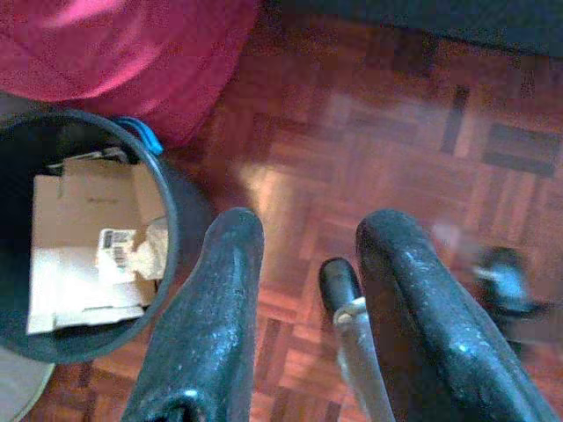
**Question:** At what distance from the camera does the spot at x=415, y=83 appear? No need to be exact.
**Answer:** The spot at x=415, y=83 is at a depth of 64 centimetres.

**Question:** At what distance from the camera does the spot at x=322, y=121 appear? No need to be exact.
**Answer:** The spot at x=322, y=121 is at a depth of 66 centimetres.

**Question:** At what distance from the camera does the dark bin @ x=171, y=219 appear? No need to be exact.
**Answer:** The dark bin @ x=171, y=219 is at a depth of 37 centimetres.

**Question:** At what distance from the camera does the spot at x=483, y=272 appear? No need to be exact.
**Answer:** The spot at x=483, y=272 is at a depth of 63 centimetres.

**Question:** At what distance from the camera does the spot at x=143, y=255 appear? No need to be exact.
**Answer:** The spot at x=143, y=255 is at a depth of 48 centimetres.

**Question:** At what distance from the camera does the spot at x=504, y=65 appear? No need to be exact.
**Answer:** The spot at x=504, y=65 is at a depth of 63 centimetres.

